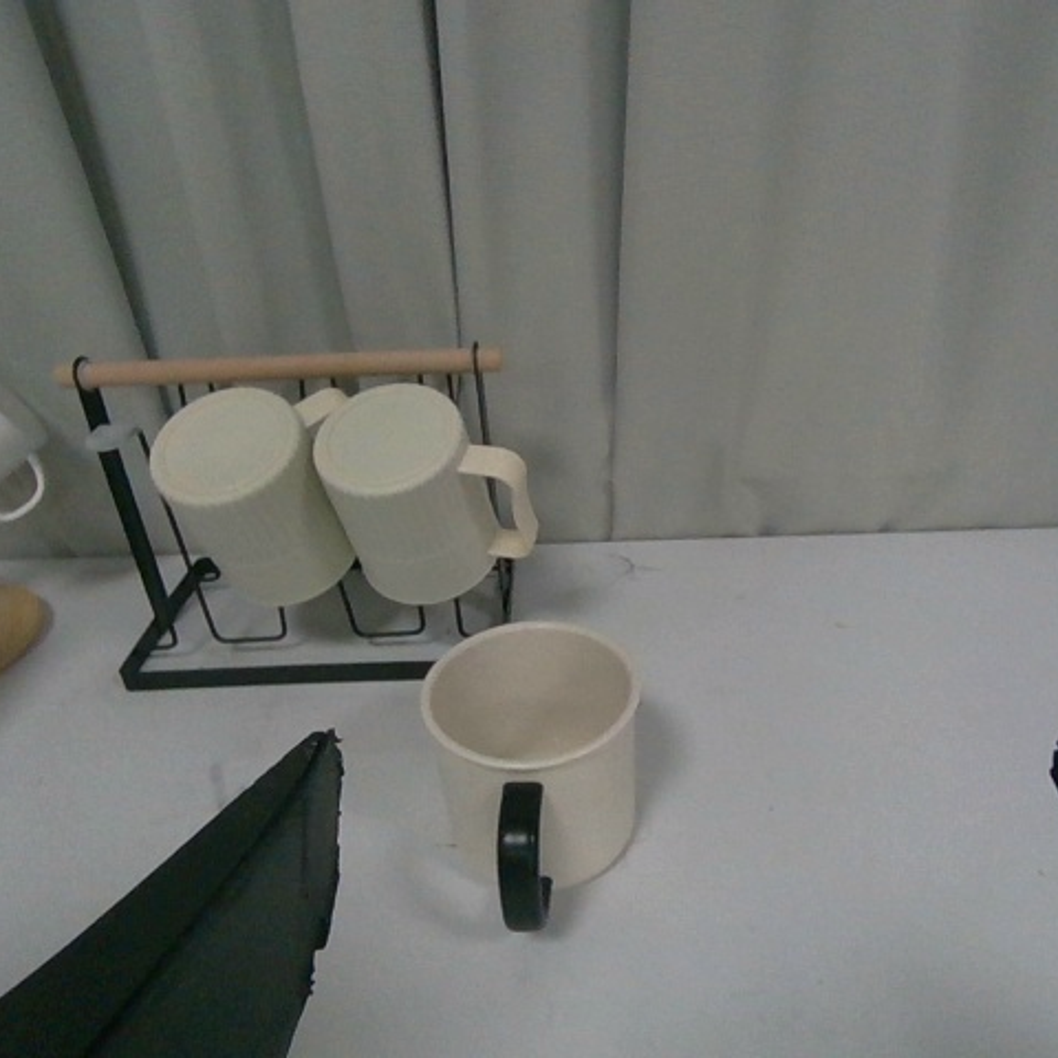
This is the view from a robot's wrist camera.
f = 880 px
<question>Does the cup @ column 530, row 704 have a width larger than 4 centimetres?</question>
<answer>Yep</answer>
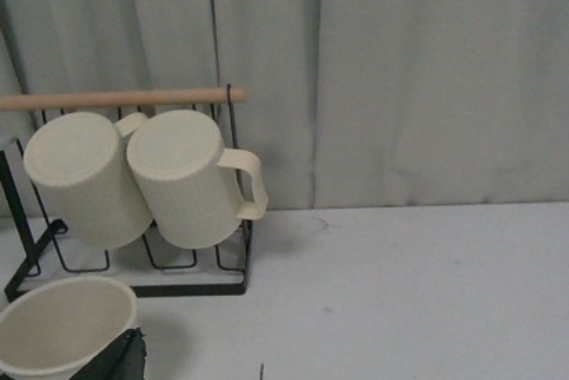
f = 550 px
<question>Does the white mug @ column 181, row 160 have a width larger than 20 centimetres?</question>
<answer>Nope</answer>
